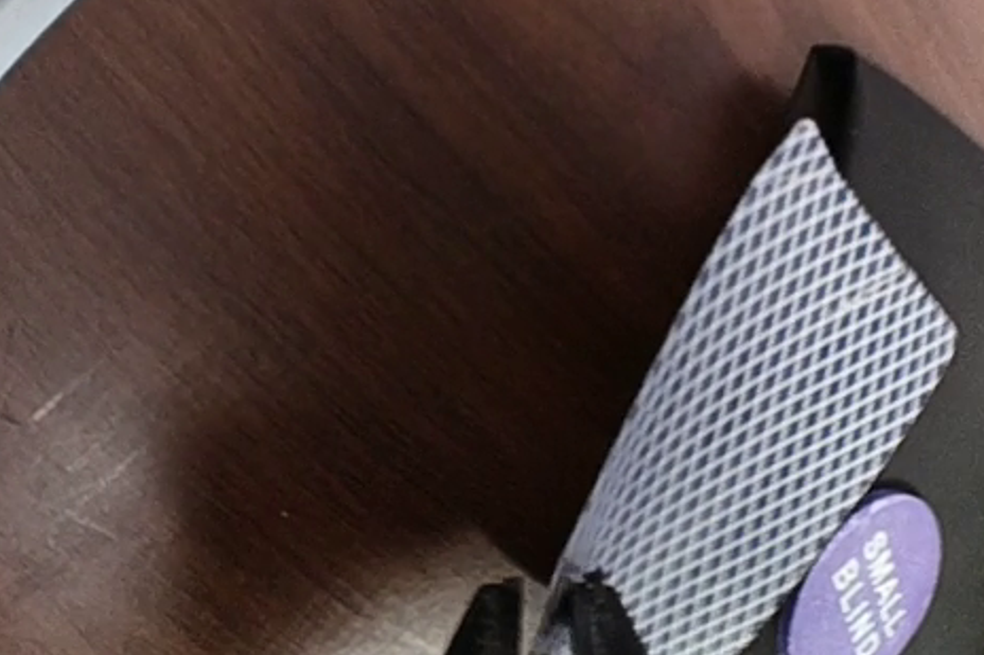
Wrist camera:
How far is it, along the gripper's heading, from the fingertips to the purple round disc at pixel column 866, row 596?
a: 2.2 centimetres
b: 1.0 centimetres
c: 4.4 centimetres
a
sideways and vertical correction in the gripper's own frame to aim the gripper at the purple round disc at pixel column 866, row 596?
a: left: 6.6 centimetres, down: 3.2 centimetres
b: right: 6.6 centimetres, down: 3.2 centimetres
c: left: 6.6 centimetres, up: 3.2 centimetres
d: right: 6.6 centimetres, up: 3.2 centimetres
b
